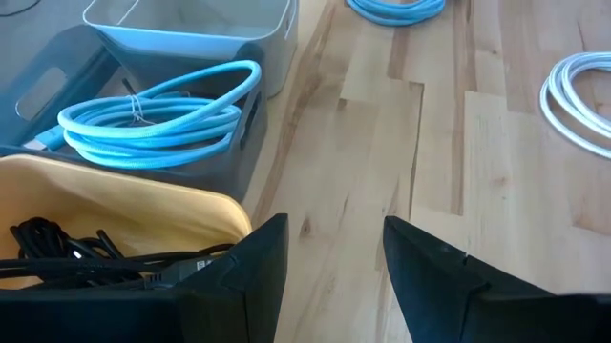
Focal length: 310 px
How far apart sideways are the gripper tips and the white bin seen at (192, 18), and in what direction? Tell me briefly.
Should be 6.6 in left.
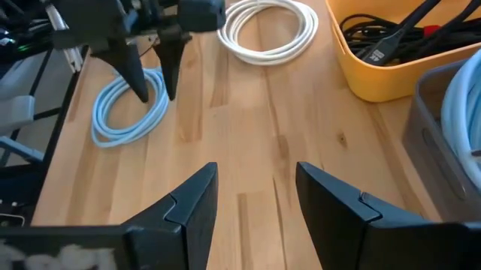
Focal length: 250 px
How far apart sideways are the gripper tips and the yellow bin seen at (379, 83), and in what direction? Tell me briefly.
Should be 5.0 in right.
